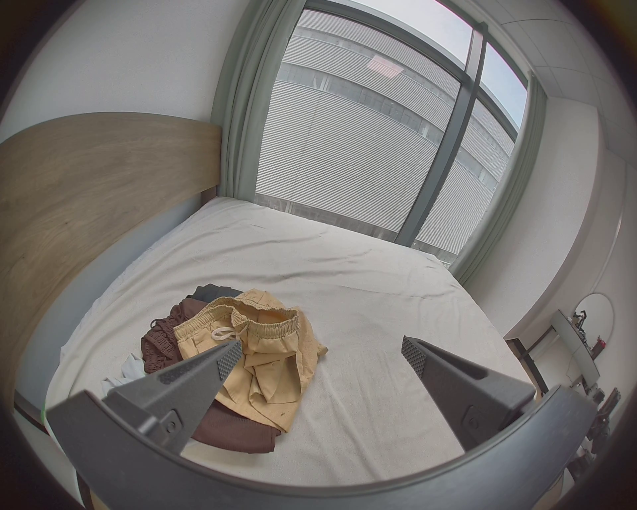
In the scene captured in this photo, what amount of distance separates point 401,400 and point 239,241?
821 mm

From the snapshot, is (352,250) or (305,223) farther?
(305,223)

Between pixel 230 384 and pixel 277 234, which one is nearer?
pixel 230 384

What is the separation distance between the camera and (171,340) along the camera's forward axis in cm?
27.1

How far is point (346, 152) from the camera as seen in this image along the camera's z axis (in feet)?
3.754

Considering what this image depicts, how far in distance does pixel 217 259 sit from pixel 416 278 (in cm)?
107.1

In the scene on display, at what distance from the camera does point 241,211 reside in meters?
0.985

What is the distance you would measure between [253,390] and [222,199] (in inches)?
44.58

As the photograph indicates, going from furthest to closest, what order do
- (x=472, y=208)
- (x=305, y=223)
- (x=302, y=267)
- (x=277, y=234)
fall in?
(x=472, y=208) > (x=305, y=223) > (x=277, y=234) > (x=302, y=267)

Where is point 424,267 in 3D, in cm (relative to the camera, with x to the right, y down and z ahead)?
(80.3, 9.3, 117.0)

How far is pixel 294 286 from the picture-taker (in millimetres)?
612

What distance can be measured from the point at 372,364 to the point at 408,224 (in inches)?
53.21

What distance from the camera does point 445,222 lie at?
1.389 m

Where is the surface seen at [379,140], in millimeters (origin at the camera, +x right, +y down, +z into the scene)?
(456, -863, 1105)

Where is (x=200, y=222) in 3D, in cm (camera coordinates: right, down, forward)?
(-58.1, -16.4, 74.2)

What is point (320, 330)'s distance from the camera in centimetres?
49.1

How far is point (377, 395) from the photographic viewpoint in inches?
14.11

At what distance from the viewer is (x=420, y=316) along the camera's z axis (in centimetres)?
67.7

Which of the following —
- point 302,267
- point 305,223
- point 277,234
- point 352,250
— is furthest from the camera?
point 305,223

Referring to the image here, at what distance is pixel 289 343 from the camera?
300mm

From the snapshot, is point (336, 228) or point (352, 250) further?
point (336, 228)

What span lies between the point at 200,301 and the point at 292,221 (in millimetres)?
816

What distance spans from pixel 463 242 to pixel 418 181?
88.0cm
